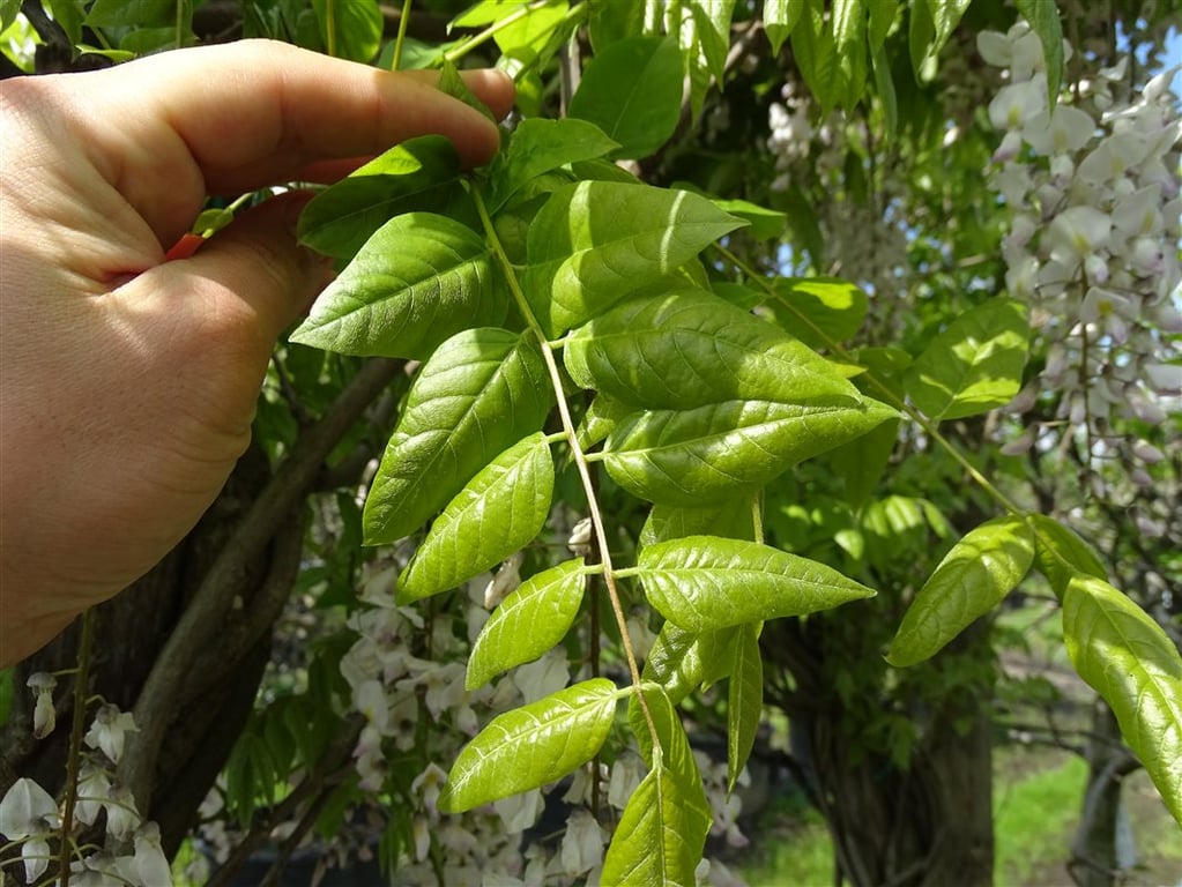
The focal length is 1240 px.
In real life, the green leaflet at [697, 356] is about 0.05m long.
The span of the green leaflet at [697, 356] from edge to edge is 0.02m.
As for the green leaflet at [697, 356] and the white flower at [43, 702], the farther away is the white flower.
